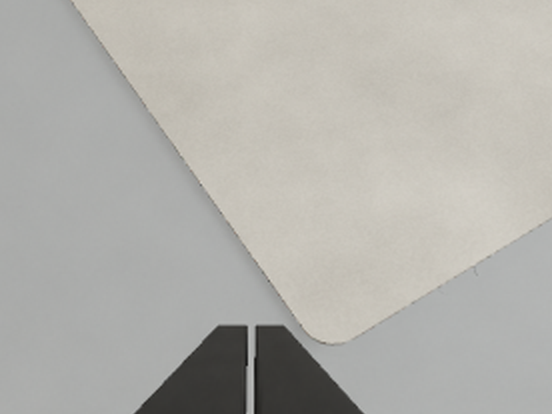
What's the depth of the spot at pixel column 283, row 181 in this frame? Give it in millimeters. It's 244 mm away.
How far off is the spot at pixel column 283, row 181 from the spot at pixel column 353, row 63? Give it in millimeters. About 45 mm apart.
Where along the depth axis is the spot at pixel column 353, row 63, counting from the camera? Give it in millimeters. Approximately 265 mm.
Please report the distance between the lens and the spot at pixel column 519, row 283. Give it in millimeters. I'd estimate 224 mm.
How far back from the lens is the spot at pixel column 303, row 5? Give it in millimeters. It's about 279 mm away.
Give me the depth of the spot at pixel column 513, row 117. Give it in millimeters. It's about 250 mm away.
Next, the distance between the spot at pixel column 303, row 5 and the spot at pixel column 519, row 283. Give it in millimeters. Around 110 mm, point to point.
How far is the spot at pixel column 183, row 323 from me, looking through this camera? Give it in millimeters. 225 mm, roughly.
